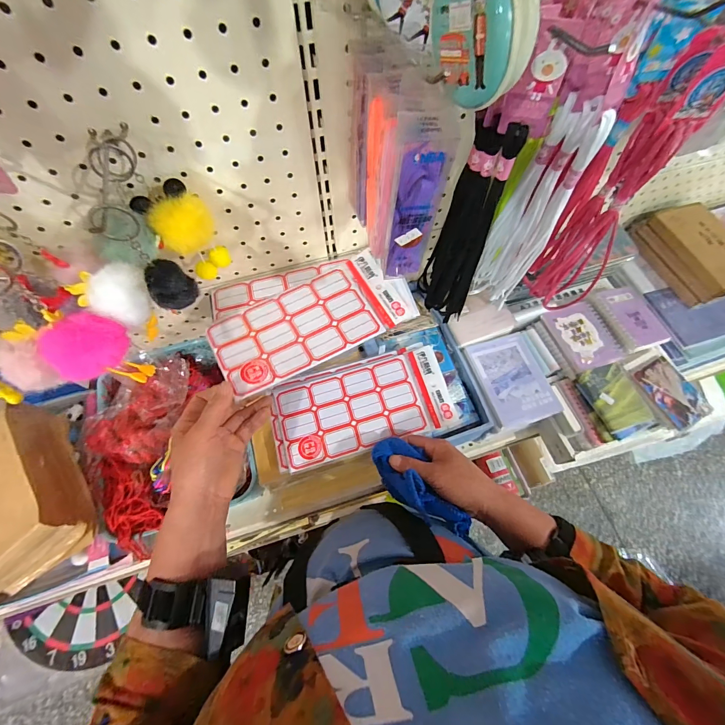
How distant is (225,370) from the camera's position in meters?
0.406

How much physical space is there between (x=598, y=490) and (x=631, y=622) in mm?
1295

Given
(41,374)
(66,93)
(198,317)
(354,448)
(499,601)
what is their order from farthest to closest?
1. (198,317)
2. (354,448)
3. (41,374)
4. (66,93)
5. (499,601)

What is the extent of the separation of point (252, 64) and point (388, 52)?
11.2 centimetres

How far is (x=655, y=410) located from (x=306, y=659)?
0.590 metres

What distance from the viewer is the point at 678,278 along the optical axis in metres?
0.607

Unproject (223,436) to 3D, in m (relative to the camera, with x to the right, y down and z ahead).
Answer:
(-0.157, 0.083, 0.388)

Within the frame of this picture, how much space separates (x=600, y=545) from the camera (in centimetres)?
35.2

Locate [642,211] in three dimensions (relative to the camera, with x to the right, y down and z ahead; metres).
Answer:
(0.522, -0.281, 0.643)

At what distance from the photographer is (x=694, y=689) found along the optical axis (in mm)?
177

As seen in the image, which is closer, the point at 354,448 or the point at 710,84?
the point at 710,84

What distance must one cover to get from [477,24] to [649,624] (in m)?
0.355

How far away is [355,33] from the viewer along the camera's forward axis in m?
0.276

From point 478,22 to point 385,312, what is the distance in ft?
0.957

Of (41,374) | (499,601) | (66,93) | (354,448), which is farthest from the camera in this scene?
(354,448)

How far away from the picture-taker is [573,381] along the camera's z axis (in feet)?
1.814

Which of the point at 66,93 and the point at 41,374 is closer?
the point at 66,93

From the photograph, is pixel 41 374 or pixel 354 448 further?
pixel 354 448

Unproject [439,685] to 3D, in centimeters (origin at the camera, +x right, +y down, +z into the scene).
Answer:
(4.4, 18.7, 20.0)

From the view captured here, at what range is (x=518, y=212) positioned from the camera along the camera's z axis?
40.9 cm

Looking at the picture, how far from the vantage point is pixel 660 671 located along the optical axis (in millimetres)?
187

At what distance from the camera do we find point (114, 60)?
247 mm

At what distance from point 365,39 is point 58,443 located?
1.909 feet
